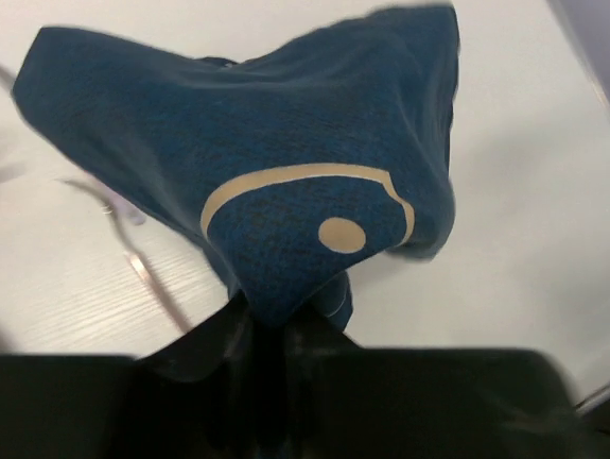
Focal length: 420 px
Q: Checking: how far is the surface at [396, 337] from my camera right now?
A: Depth: 17.6 inches.
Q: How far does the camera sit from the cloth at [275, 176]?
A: I'd estimate 4.9 inches.
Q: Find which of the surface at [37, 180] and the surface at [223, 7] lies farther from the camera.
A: The surface at [223, 7] is further.
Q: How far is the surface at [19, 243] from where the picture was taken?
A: Roughly 15.5 inches from the viewpoint.
